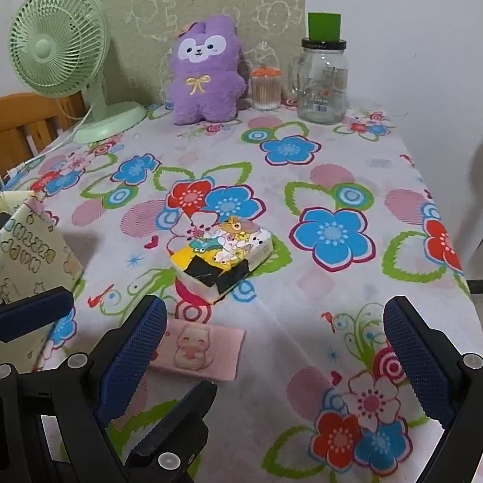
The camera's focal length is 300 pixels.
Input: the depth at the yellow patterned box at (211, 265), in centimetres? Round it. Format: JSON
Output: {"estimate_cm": 22}
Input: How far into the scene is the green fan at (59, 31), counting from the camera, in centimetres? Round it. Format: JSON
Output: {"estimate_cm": 31}
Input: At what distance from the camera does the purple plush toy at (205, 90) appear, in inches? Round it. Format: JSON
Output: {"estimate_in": 18}
